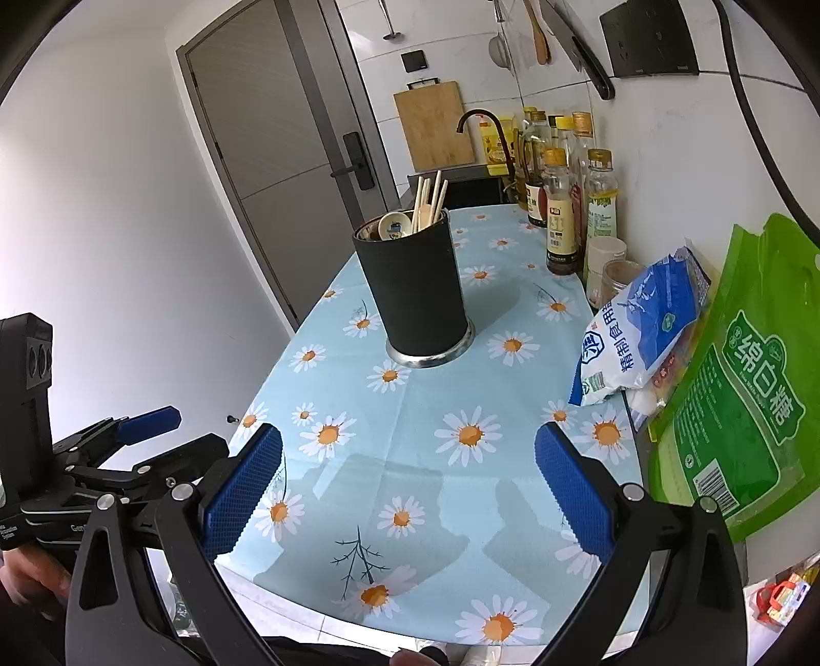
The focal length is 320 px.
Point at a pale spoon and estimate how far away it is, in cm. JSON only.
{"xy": [393, 225], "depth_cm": 37.4}
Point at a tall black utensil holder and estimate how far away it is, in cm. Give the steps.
Pixel: (415, 292)
Edge pixels: (374, 299), (459, 280)
Size in the image = √((459 - 374)² + (299 - 280)²) = 87 px
Actual size ≈ 9.7 cm
Distance from the camera = focal length · actual size / size in the image = 320 · 9.7 / 87 = 35.7 cm
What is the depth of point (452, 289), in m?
0.345
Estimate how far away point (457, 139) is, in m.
1.053
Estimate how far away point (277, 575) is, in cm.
21.2
